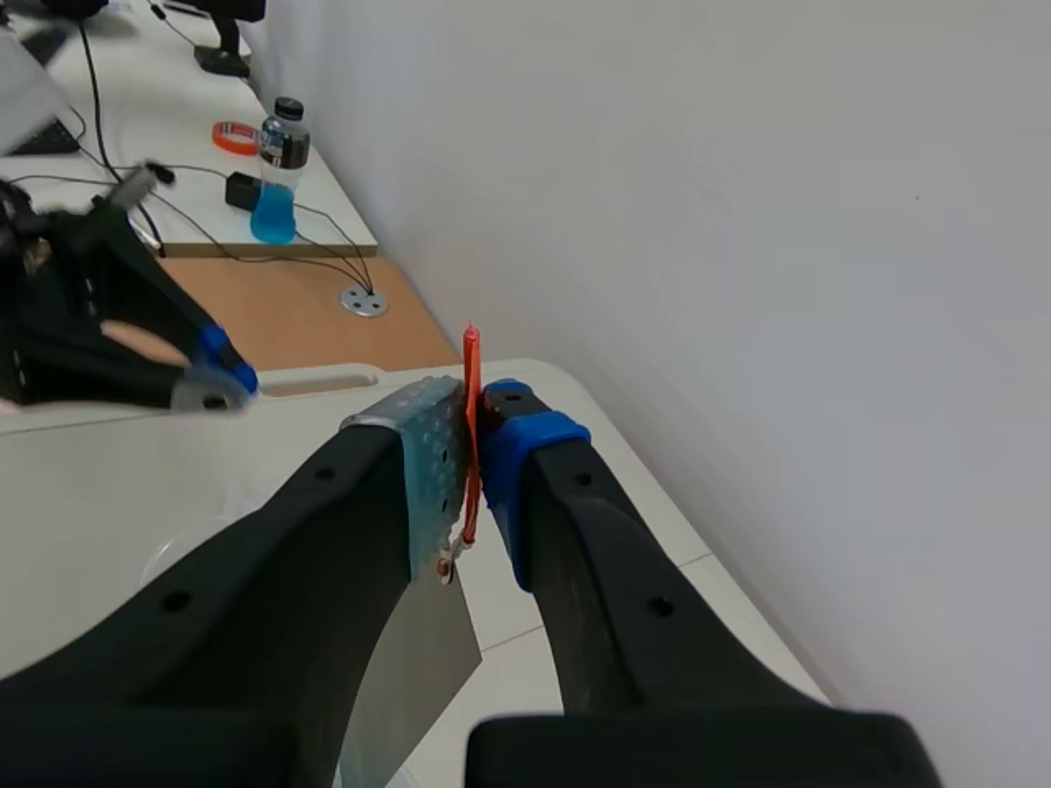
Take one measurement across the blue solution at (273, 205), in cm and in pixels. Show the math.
Real span ≈ 9.3 cm
Edge pixels: (273, 184), (273, 243)
Span in pixels = 243 − 184 = 59 px
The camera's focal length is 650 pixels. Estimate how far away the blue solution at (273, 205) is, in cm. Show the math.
Depth = focal length × real span / span in pixels = 650 × 9.3 / 59 = 102.5 cm
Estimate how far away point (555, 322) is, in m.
0.84
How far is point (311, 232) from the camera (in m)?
1.09
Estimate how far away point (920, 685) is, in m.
0.55
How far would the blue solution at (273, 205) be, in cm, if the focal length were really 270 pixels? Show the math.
Depth = focal length × real span / span in pixels = 270 × 9.3 / 59 = 42.6 cm
